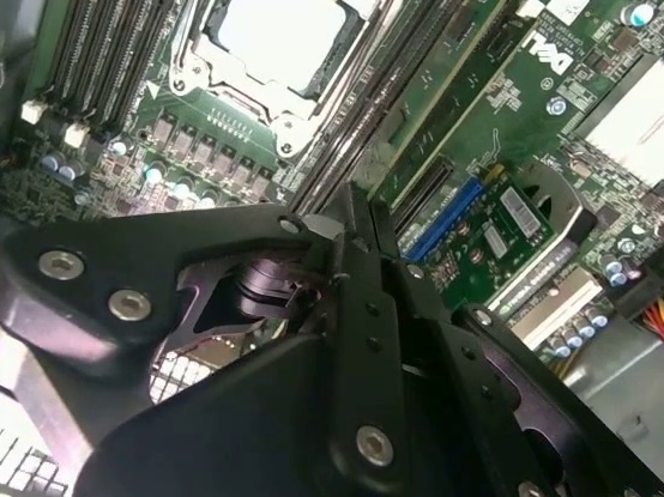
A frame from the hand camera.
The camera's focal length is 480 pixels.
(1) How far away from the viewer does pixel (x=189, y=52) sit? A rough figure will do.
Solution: Its depth is about 20 centimeters.
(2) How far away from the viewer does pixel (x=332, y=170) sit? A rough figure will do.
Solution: Its depth is about 23 centimeters.
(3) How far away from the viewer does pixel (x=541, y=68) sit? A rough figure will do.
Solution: Its depth is about 20 centimeters.
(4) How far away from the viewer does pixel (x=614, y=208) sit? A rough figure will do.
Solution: Its depth is about 24 centimeters.
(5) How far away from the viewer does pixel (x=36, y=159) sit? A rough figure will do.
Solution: Its depth is about 24 centimeters.
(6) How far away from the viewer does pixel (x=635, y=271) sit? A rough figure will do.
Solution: Its depth is about 24 centimeters.
